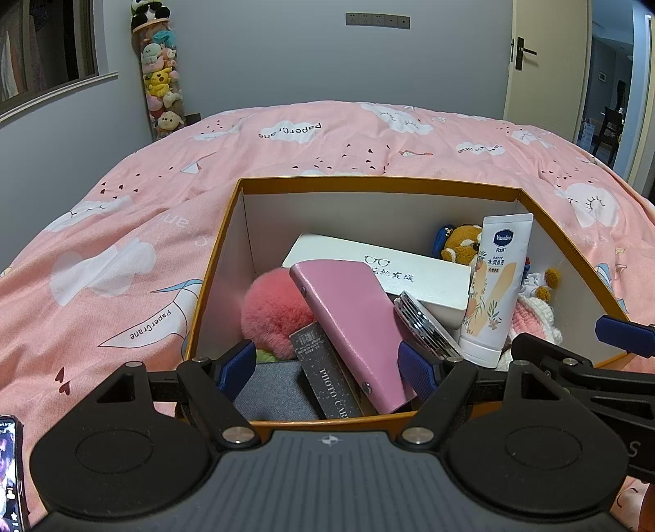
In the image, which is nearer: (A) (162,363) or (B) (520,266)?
(B) (520,266)

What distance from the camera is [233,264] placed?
234 mm

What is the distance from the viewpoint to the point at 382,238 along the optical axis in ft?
1.059

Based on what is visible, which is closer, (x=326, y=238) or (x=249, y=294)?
(x=249, y=294)

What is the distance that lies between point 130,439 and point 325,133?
0.791m

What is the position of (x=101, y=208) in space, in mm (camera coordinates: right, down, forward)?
(-411, -121, 432)

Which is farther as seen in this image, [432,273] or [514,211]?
[514,211]

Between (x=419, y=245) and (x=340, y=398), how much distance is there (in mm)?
218

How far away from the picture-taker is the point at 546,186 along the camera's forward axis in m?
0.484

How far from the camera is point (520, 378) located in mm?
76

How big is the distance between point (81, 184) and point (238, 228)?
5.493ft

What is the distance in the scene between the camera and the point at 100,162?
1361 mm

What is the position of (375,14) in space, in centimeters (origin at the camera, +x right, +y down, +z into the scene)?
(31.8, -175.6, 148.7)

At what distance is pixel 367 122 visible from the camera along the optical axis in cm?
78.3

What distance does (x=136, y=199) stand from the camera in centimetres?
47.1

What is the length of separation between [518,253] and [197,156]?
70.6 cm

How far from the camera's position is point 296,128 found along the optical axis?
0.753 meters
